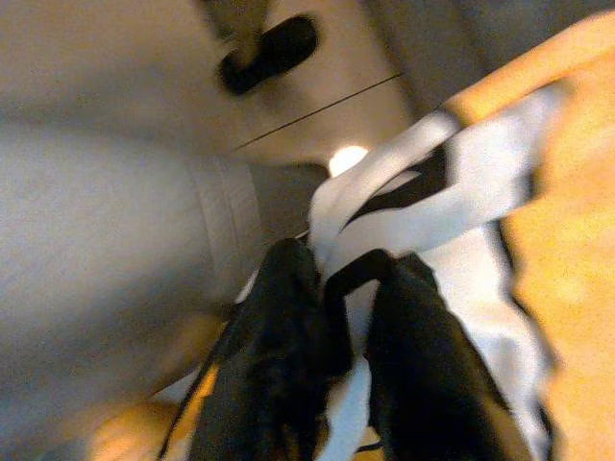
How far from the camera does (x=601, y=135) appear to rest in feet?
0.341

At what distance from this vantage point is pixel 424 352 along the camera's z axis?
0.215 ft

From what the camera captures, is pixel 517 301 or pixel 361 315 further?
pixel 517 301

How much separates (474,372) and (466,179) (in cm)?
4.9

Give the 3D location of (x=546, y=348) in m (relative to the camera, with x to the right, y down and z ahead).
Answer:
(0.069, 0.034, 0.111)

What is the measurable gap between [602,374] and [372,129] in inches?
21.32

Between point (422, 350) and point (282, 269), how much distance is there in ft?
0.096

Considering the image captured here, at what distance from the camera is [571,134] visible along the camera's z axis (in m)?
0.103

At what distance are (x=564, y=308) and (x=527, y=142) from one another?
0.166ft

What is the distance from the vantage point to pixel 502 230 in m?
0.104

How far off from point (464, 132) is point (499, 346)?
2.38 inches

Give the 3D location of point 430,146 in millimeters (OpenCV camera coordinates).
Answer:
(31, -20, 96)

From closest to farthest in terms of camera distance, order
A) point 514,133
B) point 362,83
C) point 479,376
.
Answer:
point 479,376
point 514,133
point 362,83

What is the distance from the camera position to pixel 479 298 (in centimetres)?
10.6

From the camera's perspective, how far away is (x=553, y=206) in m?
0.108

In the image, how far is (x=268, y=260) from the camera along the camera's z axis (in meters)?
0.082

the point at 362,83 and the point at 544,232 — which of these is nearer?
the point at 544,232

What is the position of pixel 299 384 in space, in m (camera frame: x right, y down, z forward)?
(-0.001, 0.026, 0.065)

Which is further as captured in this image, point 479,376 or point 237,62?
point 237,62

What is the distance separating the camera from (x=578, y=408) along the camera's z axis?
114 millimetres

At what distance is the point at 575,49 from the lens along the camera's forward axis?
100 millimetres

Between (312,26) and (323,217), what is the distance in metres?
0.599

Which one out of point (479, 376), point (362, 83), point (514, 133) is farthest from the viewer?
point (362, 83)
